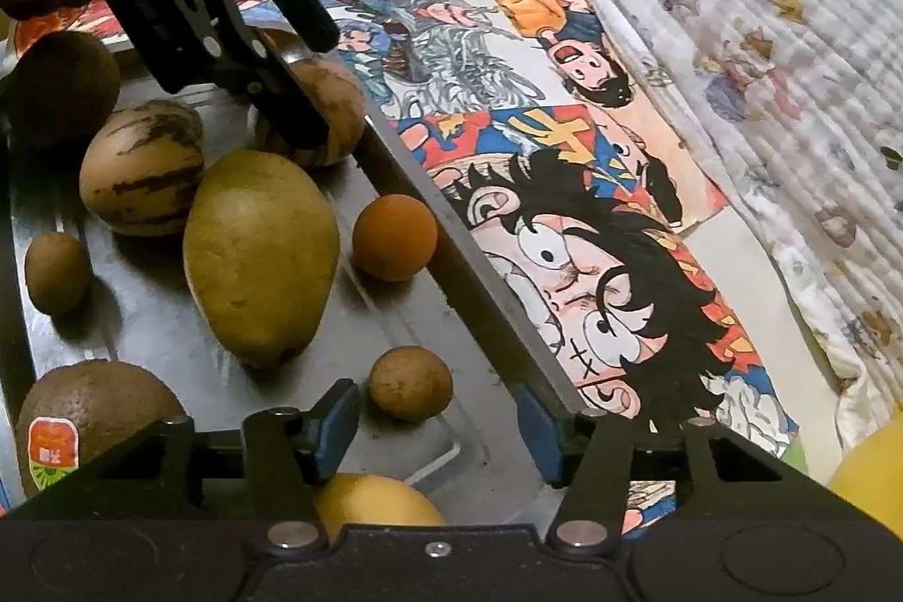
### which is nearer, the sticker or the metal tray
sticker

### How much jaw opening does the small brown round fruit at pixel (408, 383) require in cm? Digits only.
2.8

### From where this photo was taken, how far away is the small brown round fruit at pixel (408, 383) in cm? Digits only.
16.3

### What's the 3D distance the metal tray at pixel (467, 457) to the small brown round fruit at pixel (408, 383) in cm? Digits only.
4.0

